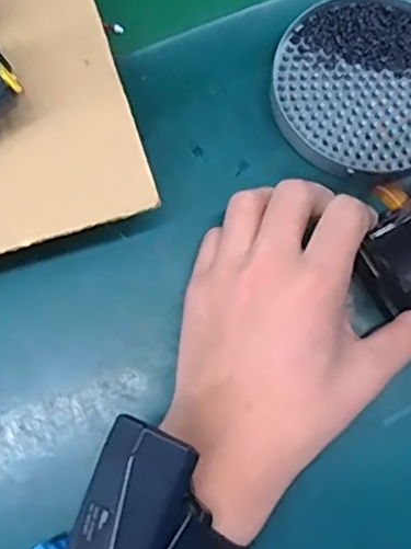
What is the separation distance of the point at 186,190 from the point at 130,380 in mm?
112

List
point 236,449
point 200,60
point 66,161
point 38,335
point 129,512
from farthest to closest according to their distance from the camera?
point 200,60
point 38,335
point 66,161
point 236,449
point 129,512

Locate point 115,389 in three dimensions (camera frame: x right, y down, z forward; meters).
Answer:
(-0.048, 0.061, 0.345)

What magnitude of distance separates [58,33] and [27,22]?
0.019 metres

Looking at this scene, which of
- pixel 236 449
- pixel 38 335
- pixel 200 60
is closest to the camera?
pixel 236 449

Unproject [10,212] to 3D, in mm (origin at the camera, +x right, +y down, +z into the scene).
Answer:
(-97, -31, 307)

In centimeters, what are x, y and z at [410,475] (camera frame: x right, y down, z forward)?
(10.6, 10.3, 35.4)

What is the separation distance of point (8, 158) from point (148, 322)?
117 millimetres

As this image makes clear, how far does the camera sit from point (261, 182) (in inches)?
14.51

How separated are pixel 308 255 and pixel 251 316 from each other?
38 mm

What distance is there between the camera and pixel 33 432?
0.342 m

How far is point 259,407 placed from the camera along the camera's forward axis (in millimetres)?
286

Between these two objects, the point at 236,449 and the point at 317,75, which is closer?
the point at 236,449

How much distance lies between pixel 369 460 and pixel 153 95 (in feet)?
0.784

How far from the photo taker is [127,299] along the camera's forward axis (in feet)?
1.156

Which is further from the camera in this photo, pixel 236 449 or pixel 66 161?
pixel 66 161

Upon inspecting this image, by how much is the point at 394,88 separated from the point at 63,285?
22.5 centimetres

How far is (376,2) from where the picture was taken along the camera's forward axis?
374 millimetres

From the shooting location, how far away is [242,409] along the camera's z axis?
0.937 ft

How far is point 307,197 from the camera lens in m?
0.316

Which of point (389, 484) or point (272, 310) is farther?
point (389, 484)

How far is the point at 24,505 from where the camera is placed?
34.7cm

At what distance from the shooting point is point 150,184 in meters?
0.313
